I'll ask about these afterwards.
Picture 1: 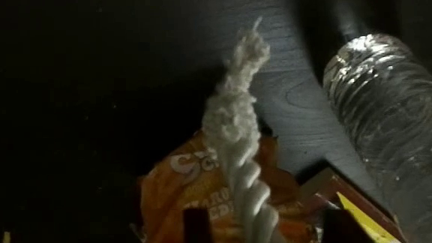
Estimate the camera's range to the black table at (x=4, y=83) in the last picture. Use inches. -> Approximately 14.3 inches.
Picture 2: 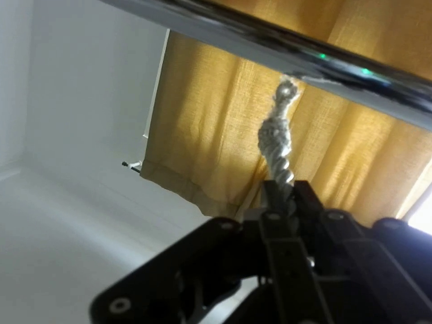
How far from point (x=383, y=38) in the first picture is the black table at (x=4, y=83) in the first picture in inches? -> My estimate is 10.1 inches.
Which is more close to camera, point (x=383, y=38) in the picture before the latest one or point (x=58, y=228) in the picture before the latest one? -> Point (x=383, y=38) in the picture before the latest one is closer.
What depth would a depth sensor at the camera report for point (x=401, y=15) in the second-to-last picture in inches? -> 15.6 inches.
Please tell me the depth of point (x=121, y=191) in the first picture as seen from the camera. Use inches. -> Roughly 17.4 inches.
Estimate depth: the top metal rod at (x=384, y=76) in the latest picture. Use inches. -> Estimated at 7.1 inches.
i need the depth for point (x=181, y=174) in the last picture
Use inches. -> Roughly 48.2 inches.
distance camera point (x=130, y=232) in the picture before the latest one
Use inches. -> 18.6 inches, roughly.
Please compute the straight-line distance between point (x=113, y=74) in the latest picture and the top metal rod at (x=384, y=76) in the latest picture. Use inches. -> Approximately 54.3 inches.
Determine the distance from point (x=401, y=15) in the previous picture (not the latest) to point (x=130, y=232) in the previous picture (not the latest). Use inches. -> About 10.7 inches apart.
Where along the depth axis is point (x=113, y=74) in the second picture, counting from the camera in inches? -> About 55.6 inches from the camera.
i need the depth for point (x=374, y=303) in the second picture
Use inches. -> Estimated at 3.1 inches.
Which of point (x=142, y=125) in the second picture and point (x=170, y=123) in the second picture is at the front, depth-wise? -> Point (x=170, y=123) in the second picture, by the look of it.
